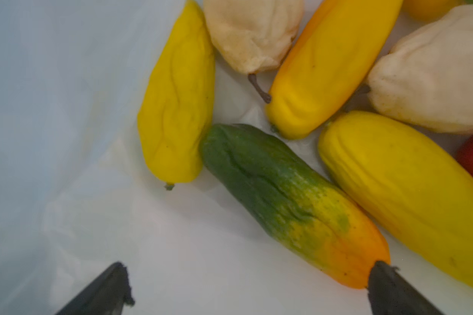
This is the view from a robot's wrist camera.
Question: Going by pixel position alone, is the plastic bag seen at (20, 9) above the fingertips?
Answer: Yes.

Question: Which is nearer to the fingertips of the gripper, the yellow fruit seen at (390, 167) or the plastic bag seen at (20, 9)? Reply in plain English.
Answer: The fingertips lie closer to one of the yellow fruit seen at (390, 167) and the plastic bag seen at (20, 9): the yellow fruit.

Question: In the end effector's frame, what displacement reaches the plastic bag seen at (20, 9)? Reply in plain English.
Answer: Using the gripper's own axes, the move from the fingertips to the plastic bag seen at (20, 9) is 0.198 m left, 0.078 m up and 0.183 m forward.

